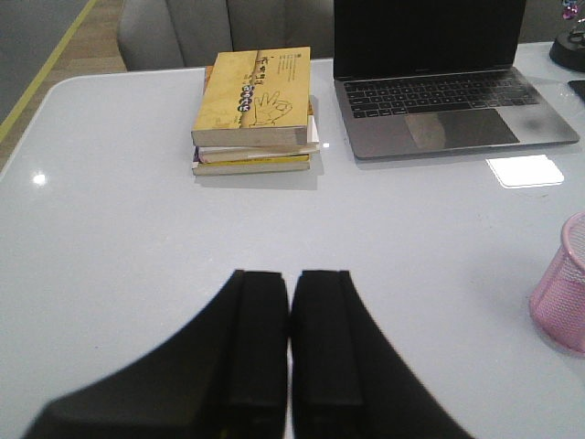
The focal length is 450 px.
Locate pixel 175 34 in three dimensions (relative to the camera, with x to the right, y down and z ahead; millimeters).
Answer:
(-259, -361, 989)

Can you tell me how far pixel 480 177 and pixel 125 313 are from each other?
1.445ft

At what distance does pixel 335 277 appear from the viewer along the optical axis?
0.11 m

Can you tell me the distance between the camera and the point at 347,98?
698 mm

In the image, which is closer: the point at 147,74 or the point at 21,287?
the point at 21,287

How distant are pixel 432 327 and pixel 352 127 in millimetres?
318

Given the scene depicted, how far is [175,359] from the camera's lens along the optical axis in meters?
0.07

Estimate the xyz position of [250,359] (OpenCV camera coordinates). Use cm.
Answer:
(-0.8, 2.9, 8.2)

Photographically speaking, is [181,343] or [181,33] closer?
[181,343]

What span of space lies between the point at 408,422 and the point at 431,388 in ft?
1.16

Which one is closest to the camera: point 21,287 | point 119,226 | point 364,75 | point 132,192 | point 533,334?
point 533,334

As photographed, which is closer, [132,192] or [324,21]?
[132,192]

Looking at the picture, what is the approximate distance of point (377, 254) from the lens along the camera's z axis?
483 mm

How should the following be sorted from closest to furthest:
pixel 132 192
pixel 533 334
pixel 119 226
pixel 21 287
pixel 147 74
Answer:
pixel 533 334 → pixel 21 287 → pixel 119 226 → pixel 132 192 → pixel 147 74

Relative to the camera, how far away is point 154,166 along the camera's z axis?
23.91 inches

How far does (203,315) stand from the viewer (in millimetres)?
91

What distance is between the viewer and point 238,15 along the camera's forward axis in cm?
103.3

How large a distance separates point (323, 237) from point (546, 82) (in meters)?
0.49

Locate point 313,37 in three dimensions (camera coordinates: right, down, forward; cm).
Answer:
(4.6, -35.8, 99.4)

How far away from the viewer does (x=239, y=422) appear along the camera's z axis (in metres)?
0.07

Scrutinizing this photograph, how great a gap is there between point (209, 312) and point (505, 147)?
0.60 metres

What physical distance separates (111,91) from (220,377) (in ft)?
2.51

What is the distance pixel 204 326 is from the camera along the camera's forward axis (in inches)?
3.41
